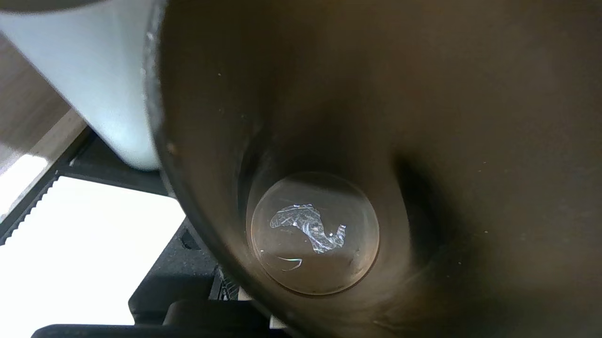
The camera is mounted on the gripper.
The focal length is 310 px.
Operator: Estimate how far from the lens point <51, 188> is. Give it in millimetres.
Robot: roughly 194 millimetres
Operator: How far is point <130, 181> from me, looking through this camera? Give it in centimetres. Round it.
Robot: roughly 20 centimetres
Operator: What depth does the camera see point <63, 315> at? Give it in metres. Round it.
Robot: roughly 0.15 metres
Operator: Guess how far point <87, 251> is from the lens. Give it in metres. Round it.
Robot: roughly 0.17 metres
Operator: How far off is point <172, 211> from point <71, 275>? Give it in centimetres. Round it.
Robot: roughly 6 centimetres
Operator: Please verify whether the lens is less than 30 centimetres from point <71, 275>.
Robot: yes
